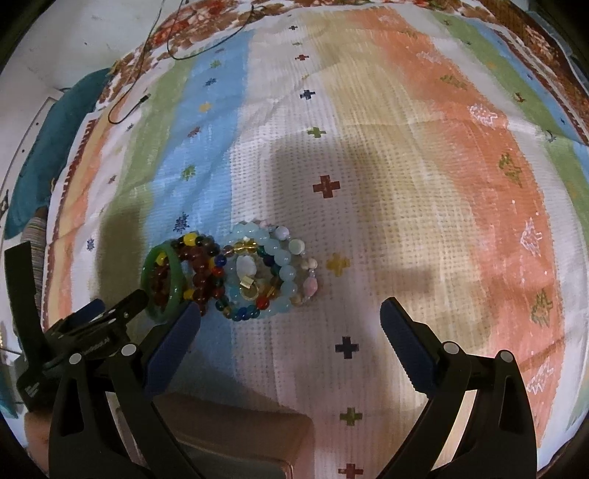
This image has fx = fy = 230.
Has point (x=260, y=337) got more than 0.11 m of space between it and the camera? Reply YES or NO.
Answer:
YES
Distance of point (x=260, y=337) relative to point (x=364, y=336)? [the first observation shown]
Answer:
0.074 m
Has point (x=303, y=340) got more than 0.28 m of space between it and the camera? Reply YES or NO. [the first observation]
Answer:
NO
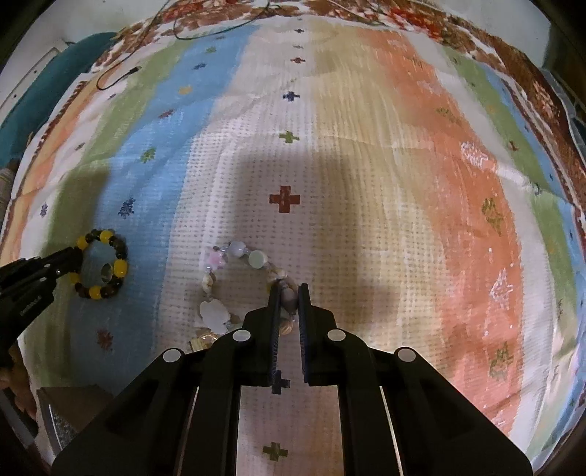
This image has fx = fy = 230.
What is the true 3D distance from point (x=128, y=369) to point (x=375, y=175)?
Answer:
0.237 m
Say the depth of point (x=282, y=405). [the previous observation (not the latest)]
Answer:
0.137 m
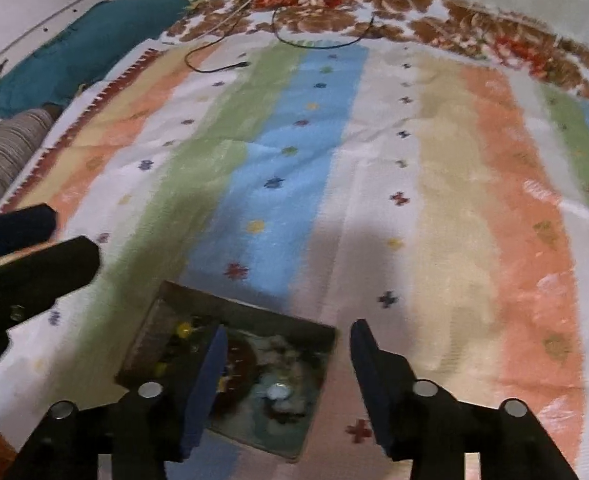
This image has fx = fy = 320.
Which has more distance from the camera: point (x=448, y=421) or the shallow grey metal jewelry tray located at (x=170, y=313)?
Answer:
the shallow grey metal jewelry tray located at (x=170, y=313)
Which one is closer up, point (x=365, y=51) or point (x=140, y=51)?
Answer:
point (x=365, y=51)
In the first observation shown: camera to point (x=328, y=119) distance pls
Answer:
0.184 m
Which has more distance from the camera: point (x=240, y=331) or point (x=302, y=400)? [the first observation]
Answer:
point (x=240, y=331)
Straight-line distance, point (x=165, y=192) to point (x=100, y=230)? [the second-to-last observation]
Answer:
0.080 m
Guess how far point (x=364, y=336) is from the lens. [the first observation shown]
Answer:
0.134 m
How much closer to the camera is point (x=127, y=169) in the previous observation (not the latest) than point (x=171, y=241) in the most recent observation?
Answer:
0.149 m
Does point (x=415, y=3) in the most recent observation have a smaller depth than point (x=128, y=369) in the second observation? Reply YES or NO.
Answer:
NO
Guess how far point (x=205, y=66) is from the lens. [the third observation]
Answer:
0.564 m
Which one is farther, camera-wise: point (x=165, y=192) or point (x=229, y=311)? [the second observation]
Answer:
point (x=165, y=192)
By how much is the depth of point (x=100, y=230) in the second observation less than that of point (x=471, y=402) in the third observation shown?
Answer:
0.050 m
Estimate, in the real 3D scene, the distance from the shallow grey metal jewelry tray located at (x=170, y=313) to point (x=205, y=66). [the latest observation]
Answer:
0.537 m
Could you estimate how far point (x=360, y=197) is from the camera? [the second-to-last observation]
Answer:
0.147 m
